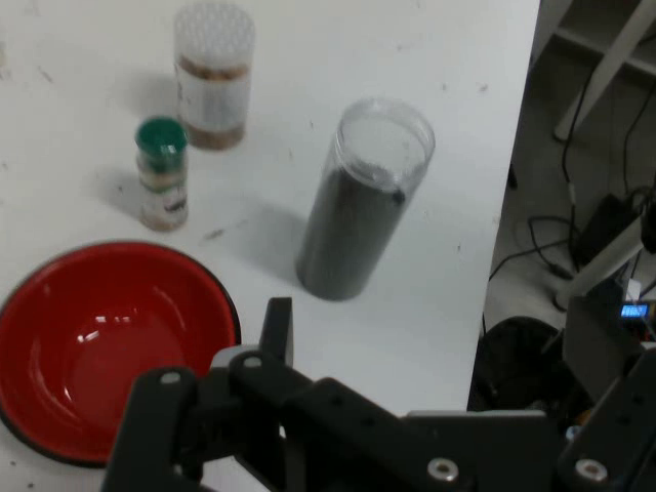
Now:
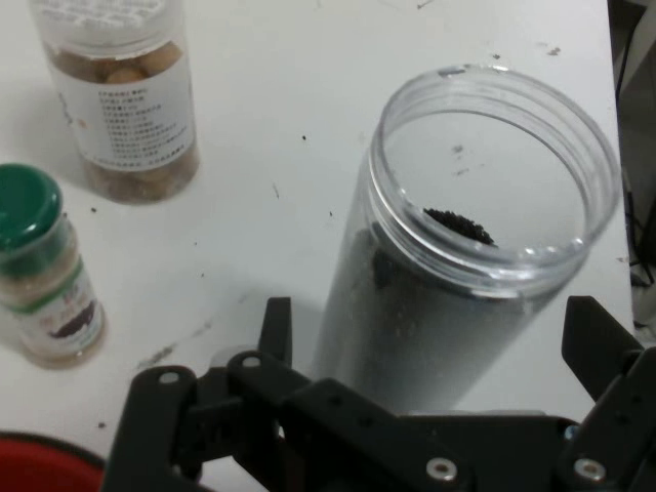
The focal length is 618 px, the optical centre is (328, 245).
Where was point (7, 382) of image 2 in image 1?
[132, 236]
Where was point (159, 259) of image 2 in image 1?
[217, 184]
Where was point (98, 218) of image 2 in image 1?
hidden
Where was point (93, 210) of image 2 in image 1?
hidden
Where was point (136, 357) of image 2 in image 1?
[202, 233]
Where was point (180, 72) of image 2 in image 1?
[246, 80]
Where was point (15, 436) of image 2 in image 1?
[154, 245]
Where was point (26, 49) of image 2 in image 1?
[144, 48]
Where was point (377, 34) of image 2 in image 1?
[367, 63]
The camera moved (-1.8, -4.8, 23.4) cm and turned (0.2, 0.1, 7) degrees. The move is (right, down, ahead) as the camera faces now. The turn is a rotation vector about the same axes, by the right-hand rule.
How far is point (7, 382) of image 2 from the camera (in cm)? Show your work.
Same point in image 1: (132, 236)
Lens distortion: small
Corrected for the turn = (132, 236) rotated by (-0.2, -0.1, -7) degrees = (131, 262)
Disparity in x = 131 - 7 = 124 px
Pixels from centre = 131 - 328 = -197 px
Depth = (focal length * move right - pixels from centre * move ahead) / disparity = (618 * (-1.8) - (-197) * 23.4) / 124 = (-1112.4 - (-4609.8)) / 124 = 3497.4 / 124 = 28.2 cm
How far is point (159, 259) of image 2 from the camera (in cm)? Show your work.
Same point in image 1: (217, 184)
Lens distortion: small
Corrected for the turn = (217, 184) rotated by (-0.2, -0.1, -7) degrees = (209, 200)
Disparity in y = 200 - 259 = -59 px
Pixels from centre = 200 - 245 = -45 px
Depth = (focal length * move down - pixels from centre * move ahead) / disparity = (618 * (-4.8) - (-45) * 23.4) / (-59) = (-2966.4 - (-1053)) / (-59) = -1913.4 / (-59) = 32.4 cm
